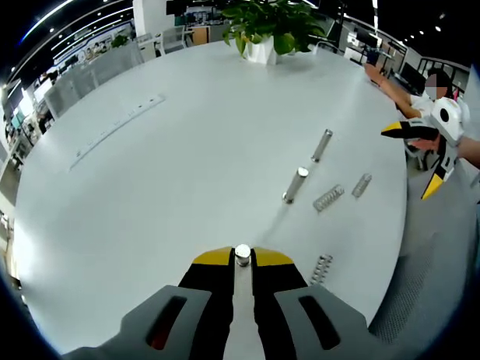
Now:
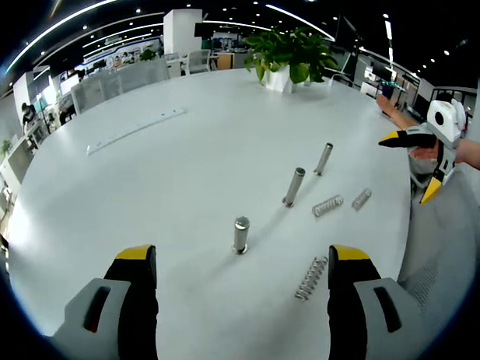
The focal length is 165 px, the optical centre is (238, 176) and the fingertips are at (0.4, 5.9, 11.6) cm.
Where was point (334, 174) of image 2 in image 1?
[332, 159]
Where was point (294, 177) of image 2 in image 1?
[295, 177]
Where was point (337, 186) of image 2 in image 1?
[336, 173]
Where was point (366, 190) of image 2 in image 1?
[366, 174]
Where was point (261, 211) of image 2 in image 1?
[262, 209]
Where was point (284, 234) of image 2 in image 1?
[288, 234]
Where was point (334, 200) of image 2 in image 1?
[335, 191]
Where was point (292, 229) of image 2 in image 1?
[296, 228]
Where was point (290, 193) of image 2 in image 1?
[291, 190]
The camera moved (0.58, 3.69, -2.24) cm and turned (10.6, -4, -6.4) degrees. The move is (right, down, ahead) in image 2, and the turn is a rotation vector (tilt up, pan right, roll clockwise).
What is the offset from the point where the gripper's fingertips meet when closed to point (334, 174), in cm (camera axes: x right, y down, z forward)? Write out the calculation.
Same point in image 1: (332, 159)
Lens distortion: noticeable, but triangulation still works here
Without the rotation = (332, 159) rotated by (-10.6, 4, 6.4) degrees = (348, 201)
Parallax in y = 201 − 174 = 27 px
Pixels from centre = 201 − 176 = 25 px
Depth = (focal length × move down − pixels from centre × move ahead) ÷ parallax = (165 × 3.69 − 25 × (-2.24)) ÷ 27 = (608.85 − (-56)) ÷ 27 = 664.85 ÷ 27 = 24.6 cm
Right of the camera ≈ 16.3 cm
Down from the camera ≈ -0.4 cm
Offset = (right, down, depth) − fingertips = (16.3, -0.4, 24.6) − (0.4, 5.9, 11.6) = (15.9, -6.3, 13.0) cm
Is that point where the fingertips would close? no
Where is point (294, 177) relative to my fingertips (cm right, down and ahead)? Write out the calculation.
Same point in image 1: (295, 177)
Lens distortion: small
Without the rotation = (295, 177) rotated by (-10.6, 4, 6.4) degrees = (307, 216)
Parallax in y = 216 − 177 = 39 px
Pixels from centre = 216 − 176 = 40 px
Depth = (focal length × move down − pixels from centre × move ahead) ÷ parallax = (165 × 3.69 − 40 × (-2.24)) ÷ 39 = (608.85 − (-89.6)) ÷ 39 = 698.45 ÷ 39 = 17.9 cm
Right of the camera ≈ 6.3 cm
Down from the camera ≈ 0.1 cm
Offset = (right, down, depth) − fingertips = (6.3, 0.1, 17.9) − (0.4, 5.9, 11.6) = (5.9, -5.8, 6.3) cm
Is that point where the fingertips would close? no
